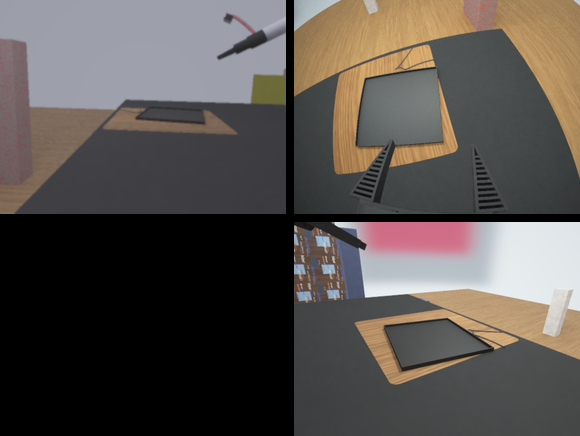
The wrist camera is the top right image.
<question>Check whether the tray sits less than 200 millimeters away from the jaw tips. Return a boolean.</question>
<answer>false</answer>
